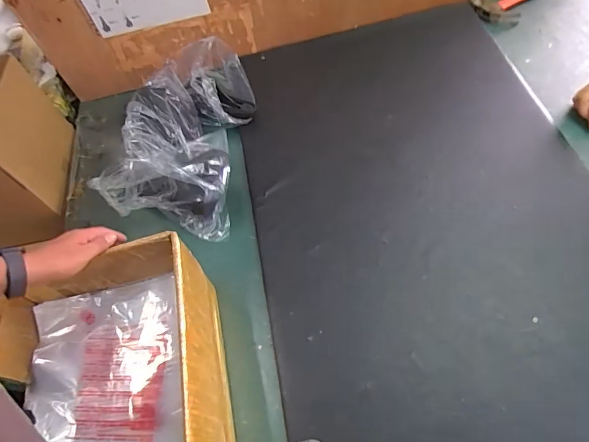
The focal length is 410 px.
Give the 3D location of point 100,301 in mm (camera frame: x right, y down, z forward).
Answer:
(-359, 150, 760)

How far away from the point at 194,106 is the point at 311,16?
0.400 meters

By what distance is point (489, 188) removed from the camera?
852mm

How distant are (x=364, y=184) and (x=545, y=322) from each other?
0.422 meters

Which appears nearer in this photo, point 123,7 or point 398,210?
point 398,210

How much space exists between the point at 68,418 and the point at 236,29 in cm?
96.2

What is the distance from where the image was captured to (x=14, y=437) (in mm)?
311

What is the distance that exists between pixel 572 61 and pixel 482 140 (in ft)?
1.193

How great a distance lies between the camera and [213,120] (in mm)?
1027

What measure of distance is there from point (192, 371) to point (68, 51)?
0.949 meters

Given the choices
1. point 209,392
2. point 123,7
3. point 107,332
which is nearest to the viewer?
point 209,392

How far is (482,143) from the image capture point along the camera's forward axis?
89.5cm

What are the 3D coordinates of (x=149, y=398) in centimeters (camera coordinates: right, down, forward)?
(-23.9, 29.4, 68.1)

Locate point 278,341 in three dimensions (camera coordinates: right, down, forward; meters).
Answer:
(-0.029, 0.225, 0.767)

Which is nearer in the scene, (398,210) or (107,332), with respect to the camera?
(107,332)

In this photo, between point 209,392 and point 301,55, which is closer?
point 209,392

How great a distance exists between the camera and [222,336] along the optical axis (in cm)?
78.9

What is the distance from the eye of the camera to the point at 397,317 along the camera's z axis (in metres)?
0.761

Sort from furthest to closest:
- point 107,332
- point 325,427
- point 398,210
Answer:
point 398,210, point 107,332, point 325,427

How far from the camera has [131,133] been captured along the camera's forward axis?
90.4cm

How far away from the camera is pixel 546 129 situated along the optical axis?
87.7cm

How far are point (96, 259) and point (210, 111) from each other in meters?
0.491

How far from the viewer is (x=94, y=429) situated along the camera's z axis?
68.3cm
